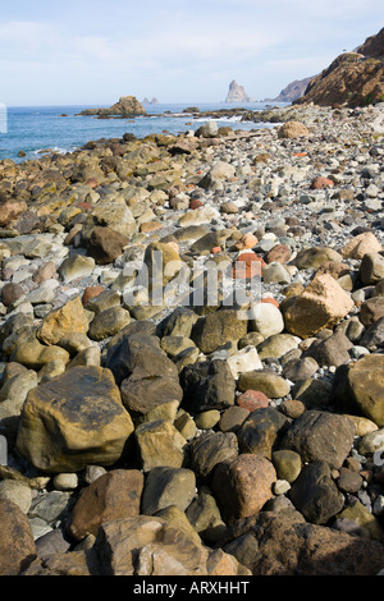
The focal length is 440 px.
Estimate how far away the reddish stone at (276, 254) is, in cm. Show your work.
Edges: (265, 254), (291, 254)
Physical span ≈ 37.8 cm
Apparent span = 291 − 265 = 26 px
Distance = focal length × physical span / apparent span = 440 × 37.8 / 26 = 639.7 cm
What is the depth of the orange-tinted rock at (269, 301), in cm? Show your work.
Edges: (261, 299), (279, 305)
Physical span ≈ 23.0 cm
Apparent span = √((279 − 261)² + (305 − 299)²) = 19 px
Distance = focal length × physical span / apparent span = 440 × 23.0 / 19 = 532.6 cm
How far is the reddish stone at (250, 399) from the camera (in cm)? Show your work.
Edges: (235, 401), (269, 401)
Physical span ≈ 29.9 cm
Apparent span = 269 − 235 = 34 px
Distance = focal length × physical span / apparent span = 440 × 29.9 / 34 = 386.9 cm
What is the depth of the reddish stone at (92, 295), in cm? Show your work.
Edges: (82, 303), (103, 287)
Physical span ≈ 38.7 cm
Apparent span = √((103 − 82)² + (303 − 287)²) = 26 px
Distance = focal length × physical span / apparent span = 440 × 38.7 / 26 = 654.9 cm
